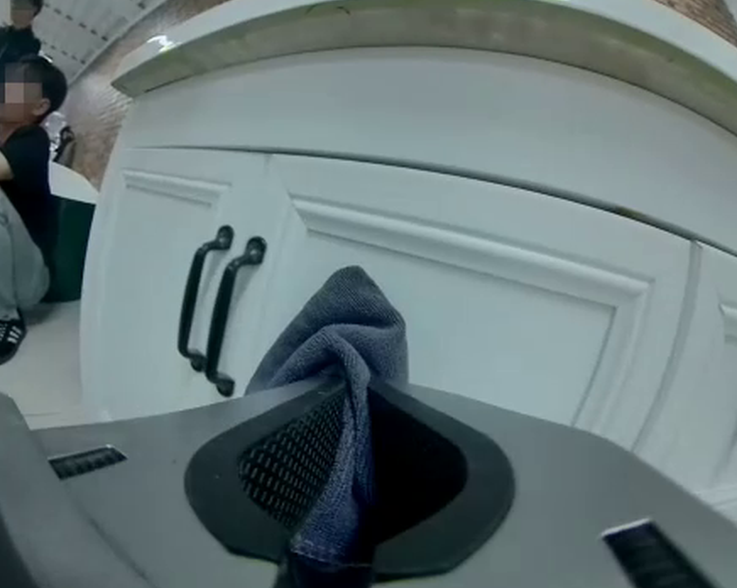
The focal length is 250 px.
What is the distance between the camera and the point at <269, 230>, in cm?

About 16.7 centimetres.

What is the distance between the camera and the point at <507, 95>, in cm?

About 11.4 centimetres.

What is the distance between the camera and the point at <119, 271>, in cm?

About 24.1 centimetres.

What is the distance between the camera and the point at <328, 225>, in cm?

About 15.4 centimetres.

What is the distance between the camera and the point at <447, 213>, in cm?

About 13.2 centimetres.

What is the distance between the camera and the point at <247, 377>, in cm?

About 17.8 centimetres.

